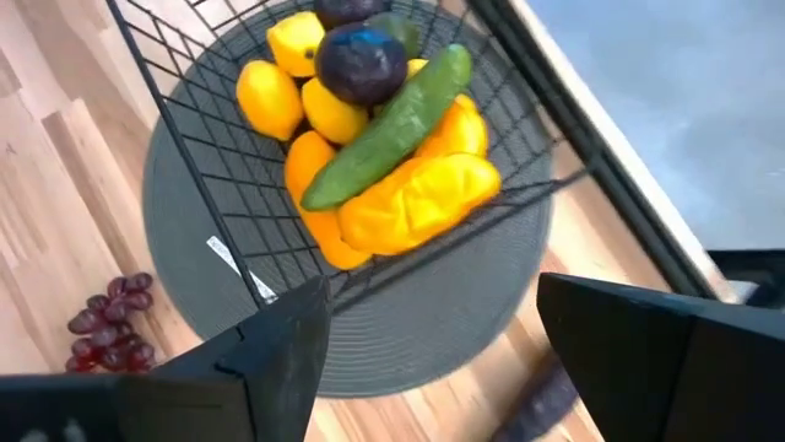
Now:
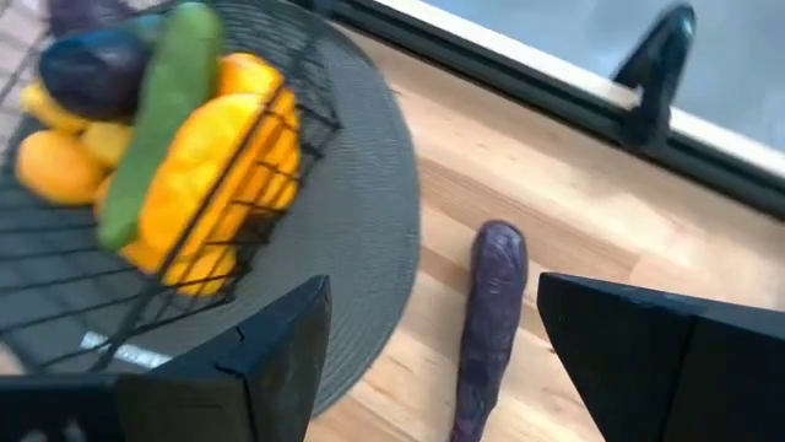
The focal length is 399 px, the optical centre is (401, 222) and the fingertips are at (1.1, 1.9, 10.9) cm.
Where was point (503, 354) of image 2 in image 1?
[542, 431]
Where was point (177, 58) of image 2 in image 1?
[430, 88]
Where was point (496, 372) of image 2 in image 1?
[531, 438]
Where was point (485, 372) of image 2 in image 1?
[523, 435]
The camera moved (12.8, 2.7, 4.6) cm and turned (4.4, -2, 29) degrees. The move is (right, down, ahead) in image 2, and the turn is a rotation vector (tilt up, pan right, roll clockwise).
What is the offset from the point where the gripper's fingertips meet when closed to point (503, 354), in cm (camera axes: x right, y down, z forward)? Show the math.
Same point in image 1: (542, 431)
Lens distortion: small
Corrected for the turn = (542, 431) rotated by (-4.4, 2, -29) degrees = (659, 369)
Parallax in x = 659 - 503 = 156 px
Pixels from centre = 659 - 401 = 258 px
Depth = (focal length × move right - pixels from centre × move ahead) / parallax = (399 × 12.8 - 258 × 4.6) / 156 = (5107.2 - 1186.8) / 156 = 3920.4 / 156 = 25.1 cm
Right of the camera = (x - centre x) × depth / focal length = (503 - 401) × 25.1 / 399 = 6.4 cm
Down from the camera = (y - centre y) × depth / focal length = (354 - 222) × 25.1 / 399 = 8.3 cm
From the fingertips = (right, down, depth) - fingertips = (6.4, 8.3, 25.1) - (1.1, 1.9, 10.9) = (5.3, 6.4, 14.2) cm
Between the fingers? no
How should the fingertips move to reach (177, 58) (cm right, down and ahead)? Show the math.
Same point in image 1: (430, 88)
Lens distortion: small
Corrected for the turn = (430, 88) rotated by (-4.4, 2, -29) degrees = (383, 119)
Parallax in x = 383 - 177 = 206 px
Pixels from centre = 383 - 401 = -18 px
Depth = (focal length × move right - pixels from centre × move ahead) / parallax = (399 × 12.8 - (-18) × 4.6) / 206 = (5107.2 - (-82.8)) / 206 = 5190 / 206 = 25.2 cm
Right of the camera ≈ -14.4 cm
Down from the camera ≈ -10.5 cm
From the fingertips = (right, down, depth) - fingertips = (-14.4, -10.5, 25.2) - (1.1, 1.9, 10.9) = (-15.5, -12.4, 14.3) cm
Between the fingers? no
